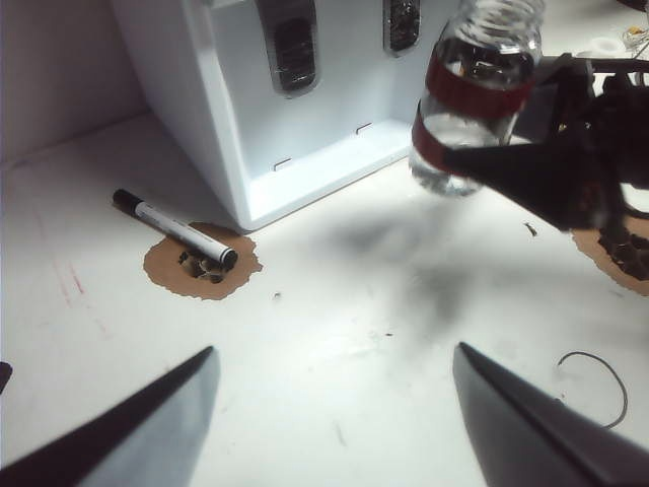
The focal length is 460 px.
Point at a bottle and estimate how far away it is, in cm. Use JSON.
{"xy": [485, 56], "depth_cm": 26.5}
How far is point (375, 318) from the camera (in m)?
0.385
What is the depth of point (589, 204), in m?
0.266
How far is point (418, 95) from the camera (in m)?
0.481
